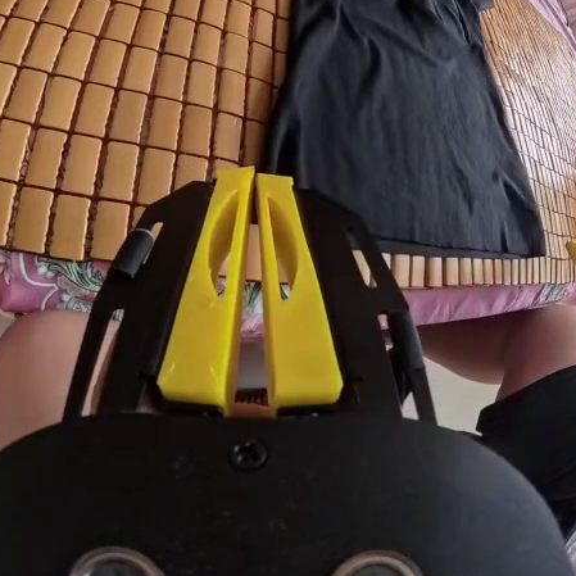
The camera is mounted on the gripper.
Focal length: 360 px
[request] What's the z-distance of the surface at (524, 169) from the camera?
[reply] Roughly 511 millimetres
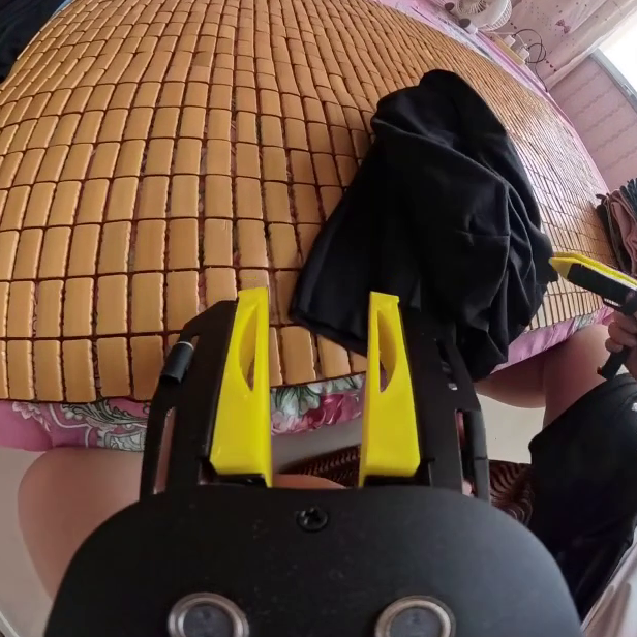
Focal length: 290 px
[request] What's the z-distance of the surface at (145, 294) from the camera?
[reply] Roughly 185 millimetres
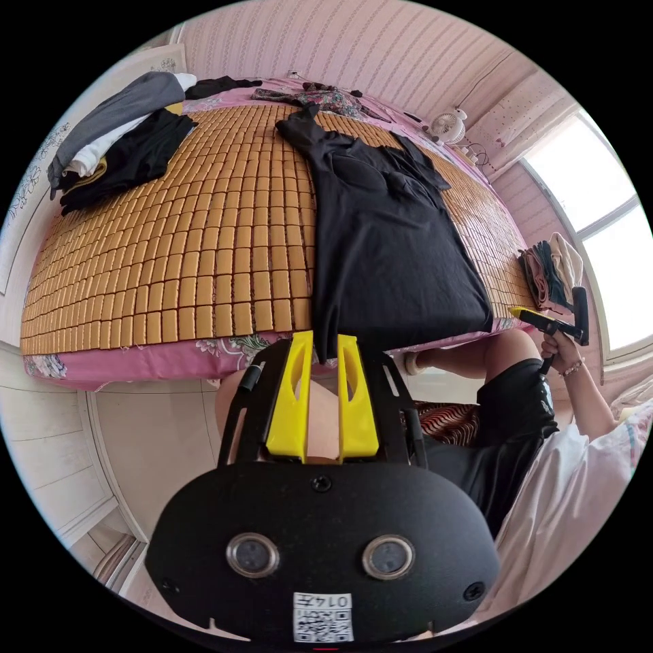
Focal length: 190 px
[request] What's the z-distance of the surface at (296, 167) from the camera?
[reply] Roughly 327 millimetres
